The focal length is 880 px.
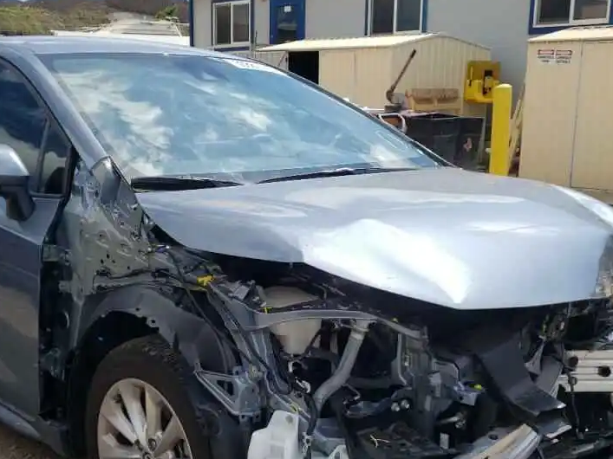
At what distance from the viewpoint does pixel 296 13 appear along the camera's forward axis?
20.5 meters

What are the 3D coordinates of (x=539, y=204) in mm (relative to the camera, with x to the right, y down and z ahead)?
(775, -79, 3007)

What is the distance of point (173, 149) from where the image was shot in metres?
3.20

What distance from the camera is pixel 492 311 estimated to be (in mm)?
2689

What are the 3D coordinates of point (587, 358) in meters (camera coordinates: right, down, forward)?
(0.90, 0.42, 2.88)

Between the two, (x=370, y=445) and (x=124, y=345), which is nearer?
(x=370, y=445)

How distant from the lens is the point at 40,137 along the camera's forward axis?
3.20 metres

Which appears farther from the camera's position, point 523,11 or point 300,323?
point 523,11

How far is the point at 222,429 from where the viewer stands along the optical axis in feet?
8.10

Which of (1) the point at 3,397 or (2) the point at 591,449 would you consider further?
(1) the point at 3,397

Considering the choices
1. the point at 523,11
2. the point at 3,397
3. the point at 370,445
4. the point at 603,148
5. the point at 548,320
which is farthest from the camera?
the point at 523,11

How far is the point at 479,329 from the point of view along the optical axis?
262cm

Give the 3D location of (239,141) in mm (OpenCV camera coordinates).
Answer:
(-259, -337, 3405)

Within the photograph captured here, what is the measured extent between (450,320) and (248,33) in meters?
19.8

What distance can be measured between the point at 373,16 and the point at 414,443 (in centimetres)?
1751

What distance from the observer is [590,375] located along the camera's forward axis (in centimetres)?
288

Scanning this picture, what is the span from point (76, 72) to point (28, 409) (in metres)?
1.31

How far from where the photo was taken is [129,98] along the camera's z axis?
3.36m

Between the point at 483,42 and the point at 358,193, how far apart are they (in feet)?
49.1

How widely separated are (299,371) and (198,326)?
13.1 inches

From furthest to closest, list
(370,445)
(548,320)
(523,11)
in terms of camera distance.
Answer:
(523,11)
(548,320)
(370,445)

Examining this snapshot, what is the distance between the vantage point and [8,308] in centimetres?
319

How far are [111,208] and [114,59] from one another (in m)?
0.97
